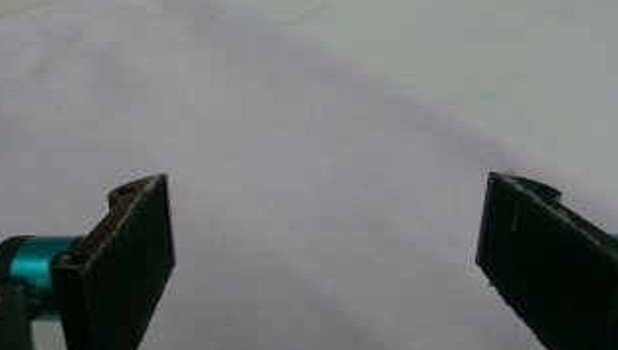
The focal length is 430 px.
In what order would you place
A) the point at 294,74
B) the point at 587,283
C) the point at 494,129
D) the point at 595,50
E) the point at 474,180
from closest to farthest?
1. the point at 587,283
2. the point at 474,180
3. the point at 494,129
4. the point at 294,74
5. the point at 595,50

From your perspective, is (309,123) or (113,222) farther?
(309,123)

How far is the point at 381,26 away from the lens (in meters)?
0.290

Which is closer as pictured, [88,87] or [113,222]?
[113,222]

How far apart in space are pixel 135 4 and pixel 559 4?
0.300m

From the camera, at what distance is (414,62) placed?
0.265 m

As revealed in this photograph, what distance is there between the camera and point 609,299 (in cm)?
6.8

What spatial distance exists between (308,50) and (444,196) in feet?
0.419

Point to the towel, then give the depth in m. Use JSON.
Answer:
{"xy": [278, 125], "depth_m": 0.224}

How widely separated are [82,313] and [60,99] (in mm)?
205

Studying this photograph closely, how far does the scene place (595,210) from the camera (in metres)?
0.198

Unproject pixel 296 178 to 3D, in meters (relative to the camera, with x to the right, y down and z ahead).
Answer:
(-0.006, 0.002, 0.201)

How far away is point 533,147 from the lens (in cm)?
22.3

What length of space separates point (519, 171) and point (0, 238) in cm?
23.5

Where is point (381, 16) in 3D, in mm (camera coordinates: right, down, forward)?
(49, -108, 299)

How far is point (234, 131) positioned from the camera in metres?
0.220

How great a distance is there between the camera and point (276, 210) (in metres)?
0.189

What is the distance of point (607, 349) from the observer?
0.069 m
